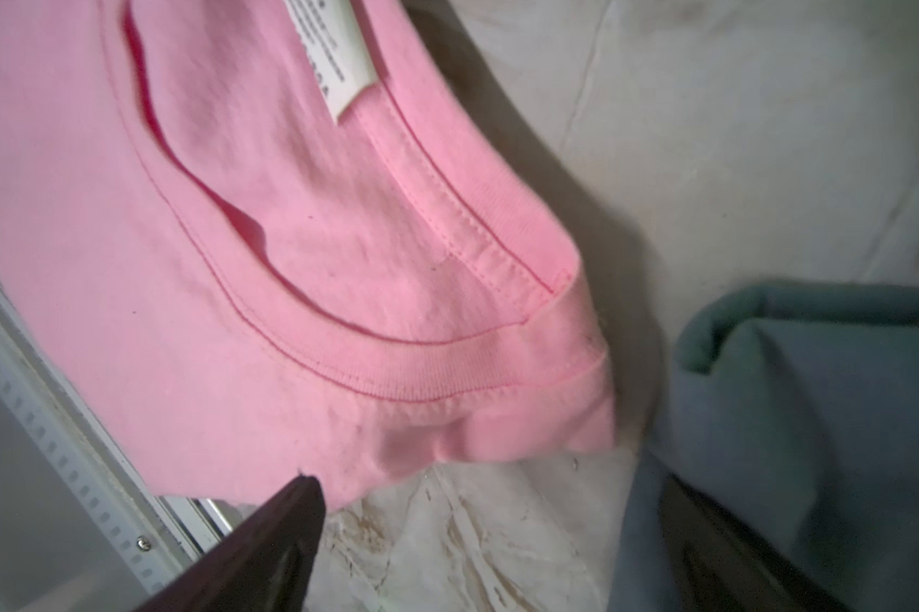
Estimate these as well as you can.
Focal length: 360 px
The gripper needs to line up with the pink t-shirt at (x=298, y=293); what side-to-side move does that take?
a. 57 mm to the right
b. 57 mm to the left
b.
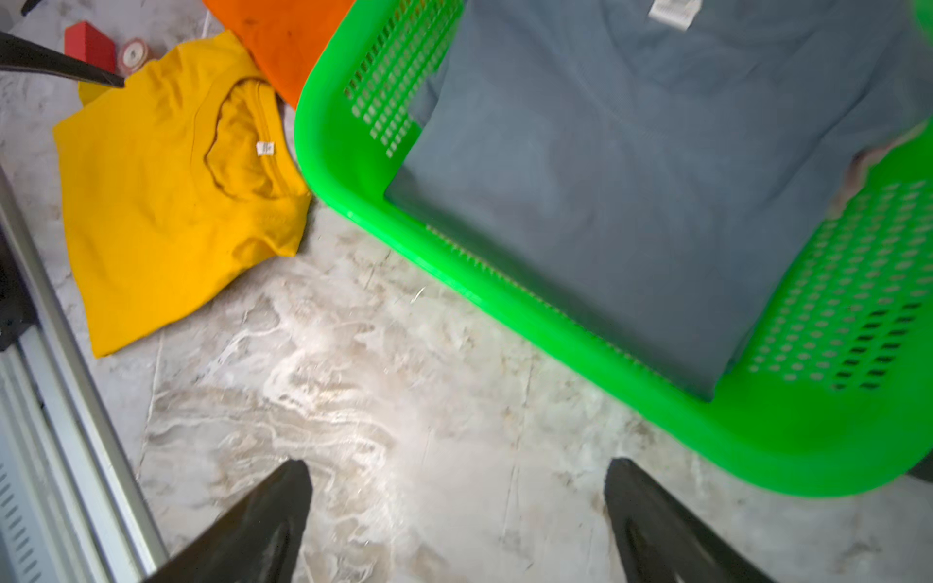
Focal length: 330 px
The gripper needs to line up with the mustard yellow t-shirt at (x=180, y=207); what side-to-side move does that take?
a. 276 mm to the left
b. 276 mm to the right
a.
